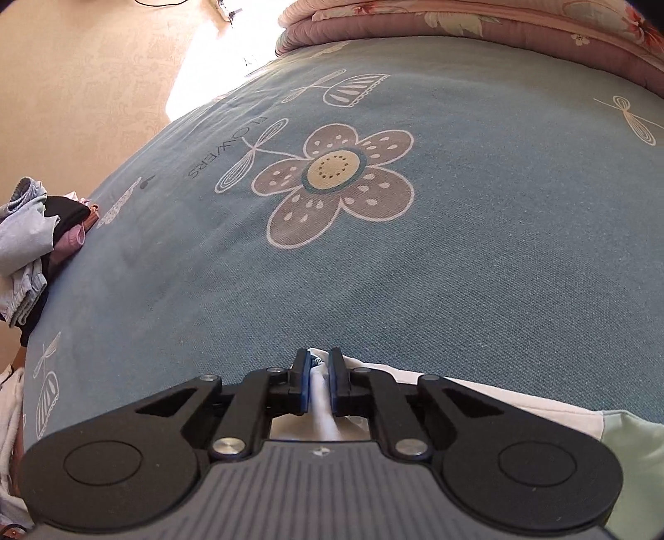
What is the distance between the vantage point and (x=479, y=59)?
1.075 feet

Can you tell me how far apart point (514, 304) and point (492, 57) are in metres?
0.435

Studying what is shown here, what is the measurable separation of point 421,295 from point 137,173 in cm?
63.6

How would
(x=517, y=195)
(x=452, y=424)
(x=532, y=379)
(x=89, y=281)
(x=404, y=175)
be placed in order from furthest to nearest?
(x=89, y=281) → (x=404, y=175) → (x=517, y=195) → (x=532, y=379) → (x=452, y=424)

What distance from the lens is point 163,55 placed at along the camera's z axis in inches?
37.86

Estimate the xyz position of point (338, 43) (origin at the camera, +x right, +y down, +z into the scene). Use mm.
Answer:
(46, -616, 610)

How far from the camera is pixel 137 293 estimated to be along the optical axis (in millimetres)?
282

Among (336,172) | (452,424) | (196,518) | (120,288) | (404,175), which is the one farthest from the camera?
(120,288)

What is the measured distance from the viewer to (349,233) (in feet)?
0.707

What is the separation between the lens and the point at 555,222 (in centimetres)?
15.4

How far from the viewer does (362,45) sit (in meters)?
0.526

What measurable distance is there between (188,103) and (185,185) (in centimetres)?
114.7

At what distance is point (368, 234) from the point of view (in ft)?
0.684

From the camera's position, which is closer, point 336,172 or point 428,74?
point 336,172

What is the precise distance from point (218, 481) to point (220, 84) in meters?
1.582

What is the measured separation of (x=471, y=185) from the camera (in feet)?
0.648

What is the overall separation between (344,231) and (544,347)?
5.96 inches

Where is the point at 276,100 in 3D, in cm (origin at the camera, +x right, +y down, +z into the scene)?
(-7.4, -30.6, 44.2)

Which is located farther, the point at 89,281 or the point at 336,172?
the point at 89,281

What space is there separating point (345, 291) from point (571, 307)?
13.5 cm

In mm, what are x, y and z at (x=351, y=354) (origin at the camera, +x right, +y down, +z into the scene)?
(16, 37, 164)

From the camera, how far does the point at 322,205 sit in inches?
9.61

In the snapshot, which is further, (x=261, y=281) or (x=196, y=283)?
(x=196, y=283)
